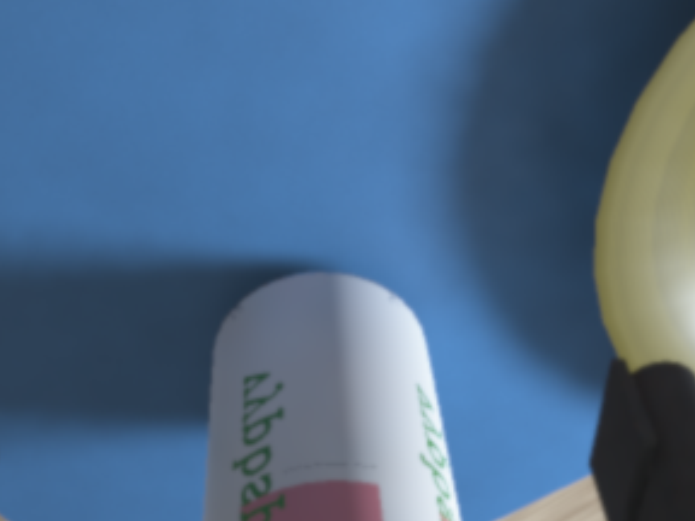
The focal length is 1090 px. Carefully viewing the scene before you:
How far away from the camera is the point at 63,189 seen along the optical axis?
0.248 m

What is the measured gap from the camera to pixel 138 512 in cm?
30.7

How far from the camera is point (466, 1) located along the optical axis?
0.230 meters

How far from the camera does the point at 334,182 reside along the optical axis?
0.252m

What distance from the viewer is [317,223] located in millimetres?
258

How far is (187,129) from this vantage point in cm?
24.2

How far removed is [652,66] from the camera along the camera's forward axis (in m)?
0.241

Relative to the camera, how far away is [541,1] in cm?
23.1

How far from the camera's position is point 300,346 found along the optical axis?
0.236m
